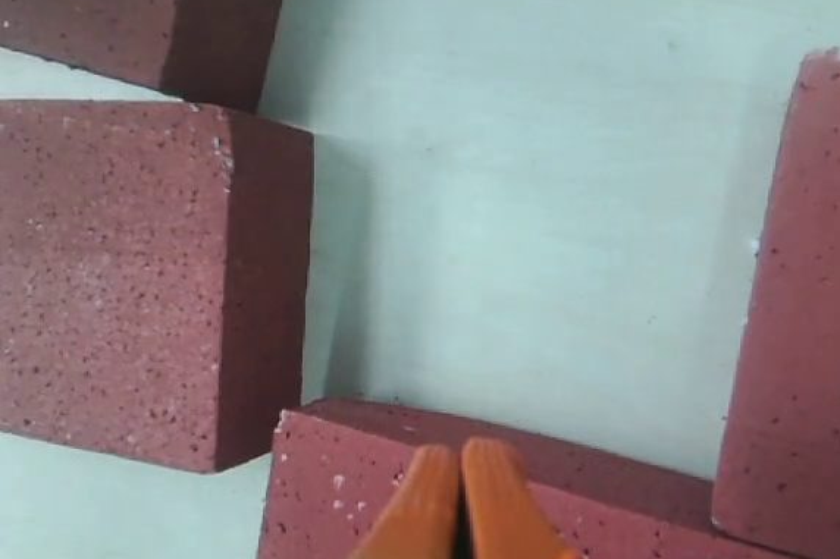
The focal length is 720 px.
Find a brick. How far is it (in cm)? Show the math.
Position in the image: (154, 219)
Opposite edges: (152, 460), (157, 102)
Span in the image = √((157 − 152)² + (460 − 102)²) = 358 px
Actual span ≈ 11.6 cm
Distance = focal length × actual span / span in the image = 720 × 11.6 / 358 = 23.3 cm
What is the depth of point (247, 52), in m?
0.26
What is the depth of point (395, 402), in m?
0.26
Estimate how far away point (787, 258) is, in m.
0.17
